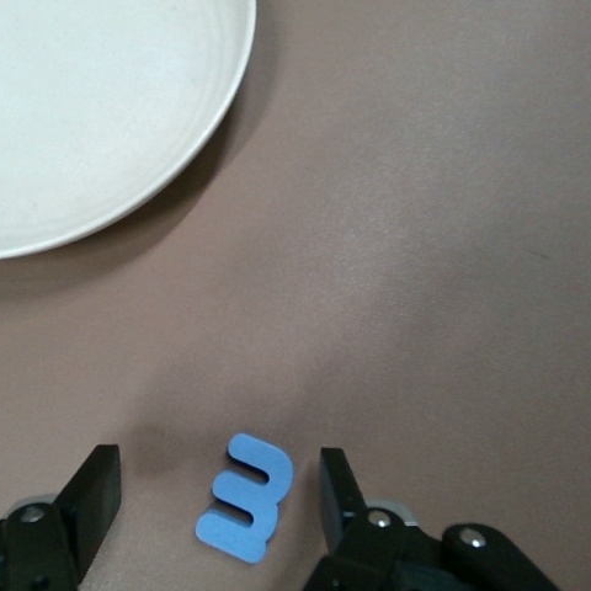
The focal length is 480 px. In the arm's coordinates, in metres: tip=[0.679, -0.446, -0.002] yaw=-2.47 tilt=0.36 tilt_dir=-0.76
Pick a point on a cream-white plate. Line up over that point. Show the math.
Cream-white plate: at (16, 123)
Where the gripper would land: (218, 481)
Offset right in the image ≈ -0.086 m
Offset up in the image ≈ 0.144 m
Image right, in the arm's axes = (cos(yaw), sin(yaw)) = (cos(-2.47), sin(-2.47)) = (-0.783, -0.622)
Image up, in the arm's axes = (-sin(yaw), cos(yaw)) = (0.622, -0.783)
Move = offset right × image right + offset up × image up = -0.086 × (-0.783, -0.622) + 0.144 × (0.622, -0.783) = (0.157, -0.059) m
Goal = tip + move = (0.679, -0.446) + (0.157, -0.059) = (0.836, -0.505) m
Distance to move = √(0.157² + (-0.059)²) = 0.168 m
Lined up to begin with (within 0.02 m)? 0.168 ≥ 0.02, so no
